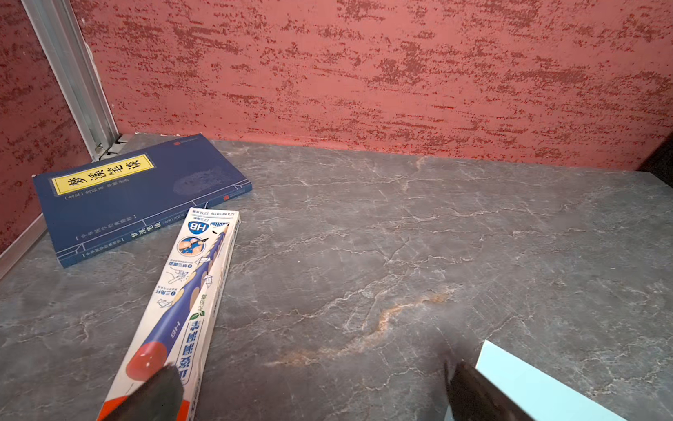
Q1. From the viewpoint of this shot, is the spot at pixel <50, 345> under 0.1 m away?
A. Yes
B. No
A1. B.

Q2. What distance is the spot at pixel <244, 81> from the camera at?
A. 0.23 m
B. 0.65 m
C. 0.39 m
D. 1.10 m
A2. C.

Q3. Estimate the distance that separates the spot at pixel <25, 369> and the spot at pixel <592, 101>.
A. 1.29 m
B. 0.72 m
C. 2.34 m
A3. B.

